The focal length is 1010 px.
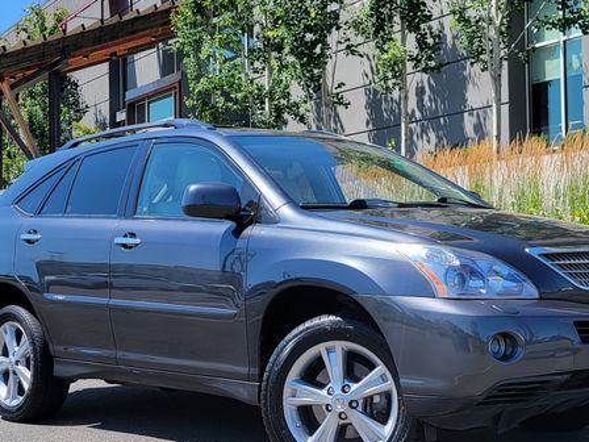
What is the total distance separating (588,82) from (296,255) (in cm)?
1531

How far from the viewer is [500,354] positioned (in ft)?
14.3

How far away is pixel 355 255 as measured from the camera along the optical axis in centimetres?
478

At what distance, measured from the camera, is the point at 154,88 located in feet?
119

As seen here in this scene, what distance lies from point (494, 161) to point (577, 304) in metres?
9.25

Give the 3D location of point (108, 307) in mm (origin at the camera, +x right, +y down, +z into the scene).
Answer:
(-1101, 510, 5989)

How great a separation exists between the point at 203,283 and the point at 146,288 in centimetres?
47

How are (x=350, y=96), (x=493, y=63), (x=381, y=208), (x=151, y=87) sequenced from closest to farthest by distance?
(x=381, y=208), (x=493, y=63), (x=350, y=96), (x=151, y=87)

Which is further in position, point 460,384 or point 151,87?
point 151,87

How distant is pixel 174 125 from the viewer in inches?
250

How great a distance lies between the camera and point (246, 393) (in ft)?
17.4

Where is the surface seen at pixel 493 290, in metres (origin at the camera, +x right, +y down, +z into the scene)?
(0.89, 0.31, 4.47)

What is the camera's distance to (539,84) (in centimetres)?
2073

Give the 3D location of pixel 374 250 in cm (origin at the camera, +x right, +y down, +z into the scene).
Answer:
(37, 14, 474)

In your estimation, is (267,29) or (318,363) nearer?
(318,363)

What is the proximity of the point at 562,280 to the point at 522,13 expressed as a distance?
55.3 ft

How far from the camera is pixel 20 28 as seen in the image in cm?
4146

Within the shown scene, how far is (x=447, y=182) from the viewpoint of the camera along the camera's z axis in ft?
21.5

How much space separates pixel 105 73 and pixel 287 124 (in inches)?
700

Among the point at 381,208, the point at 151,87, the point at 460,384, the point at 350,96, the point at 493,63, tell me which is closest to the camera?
the point at 460,384

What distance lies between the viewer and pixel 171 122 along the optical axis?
20.9 feet

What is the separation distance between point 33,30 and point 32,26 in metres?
0.69

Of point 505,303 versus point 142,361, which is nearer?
point 505,303
